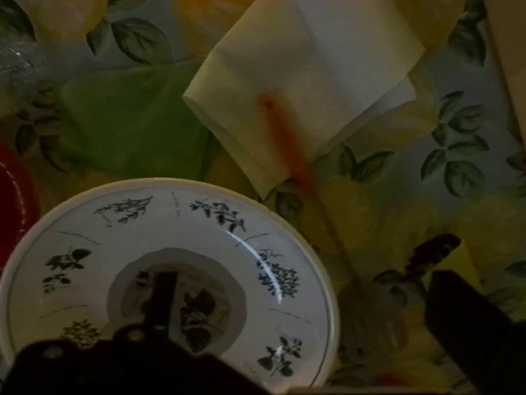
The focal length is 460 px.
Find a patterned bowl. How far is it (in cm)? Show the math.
Position in the image: (166, 217)
Opposite edges: (8, 263), (335, 297)
Span in pixels = √((335 − 8)² + (297 − 263)²) = 329 px
Real span ≈ 29.1 cm
Distance from the camera = focal length × real span / span in pixels = 460 × 29.1 / 329 = 40.7 cm
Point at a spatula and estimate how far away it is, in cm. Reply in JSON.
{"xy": [287, 144], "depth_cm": 41.8}
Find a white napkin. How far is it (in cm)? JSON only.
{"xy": [355, 44], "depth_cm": 38.3}
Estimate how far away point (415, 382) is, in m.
0.546
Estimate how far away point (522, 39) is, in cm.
39.3
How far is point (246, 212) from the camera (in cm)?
40.3
